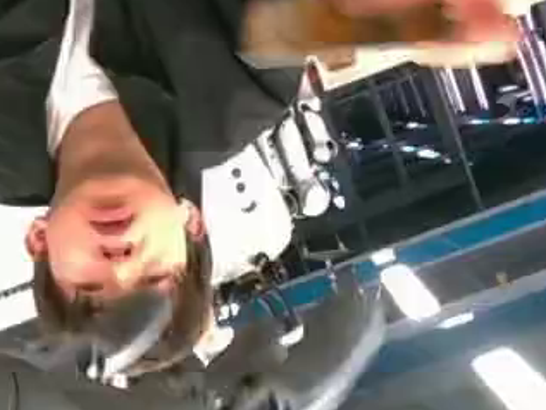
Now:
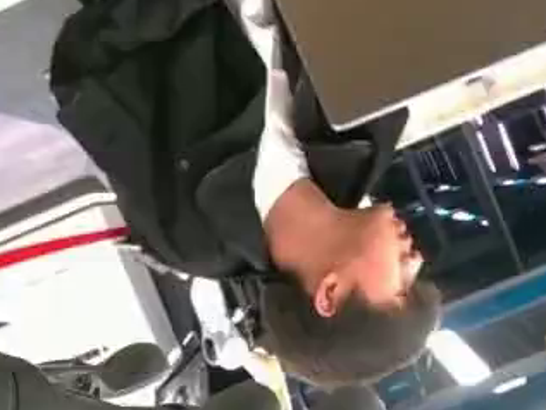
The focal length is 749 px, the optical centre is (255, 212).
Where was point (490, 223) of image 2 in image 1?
[452, 161]
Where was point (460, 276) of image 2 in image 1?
[418, 213]
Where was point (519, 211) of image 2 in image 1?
[482, 150]
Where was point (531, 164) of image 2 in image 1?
[499, 104]
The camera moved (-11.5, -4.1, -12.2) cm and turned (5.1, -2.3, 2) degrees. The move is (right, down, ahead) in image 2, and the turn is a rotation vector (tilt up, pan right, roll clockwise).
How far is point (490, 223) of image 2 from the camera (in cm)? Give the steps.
In image 1: (452, 161)
Lens distortion: small
Corrected for the turn = (452, 161) rotated by (-5.1, 2.3, -2) degrees = (483, 220)
Parallax in x = 483 - 490 = -7 px, too small to triangulate
Depth by eye ~ 600.4 cm
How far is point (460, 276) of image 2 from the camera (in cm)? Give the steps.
In image 1: (418, 213)
Lens distortion: small
Corrected for the turn = (418, 213) rotated by (-5.1, 2.3, -2) degrees = (452, 274)
Parallax in x = 452 - 460 = -8 px, too small to triangulate
Depth by eye ~ 602.0 cm
